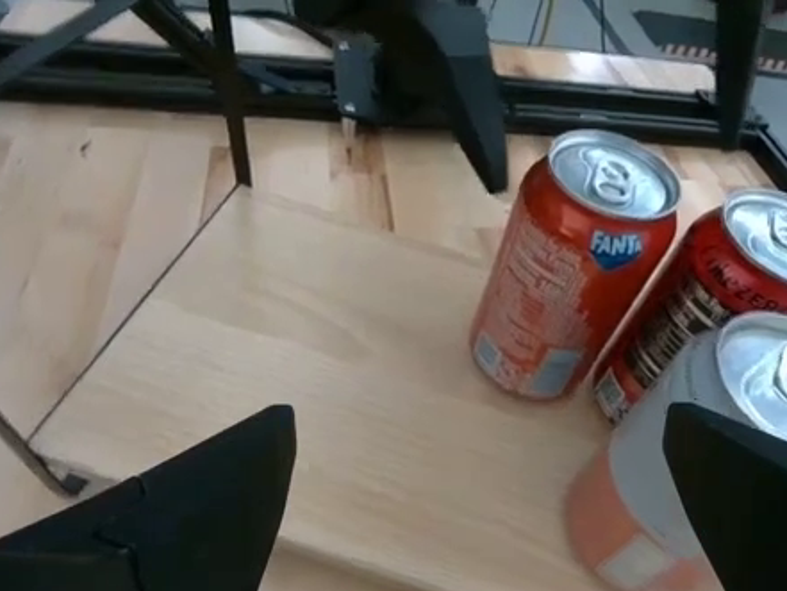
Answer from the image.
> Please state whether the silver-pink can at (652, 474) is down or up from the dark red can at (745, 293) in the image frame.
down
> Which way must the dark red can at (745, 293) move to reach the orange Fanta can at (568, 270), left or right?
left
> Can you confirm whether the orange Fanta can at (568, 270) is wider than 1 in? Return a boolean.
True
> i want the orange Fanta can at (568, 270) where the silver-pink can at (652, 474) is. how far left/right, up/down and forward/back in camera terms? Measure in inches. Count right and up and forward as positive.
[0.8, -2.9, -1.3]
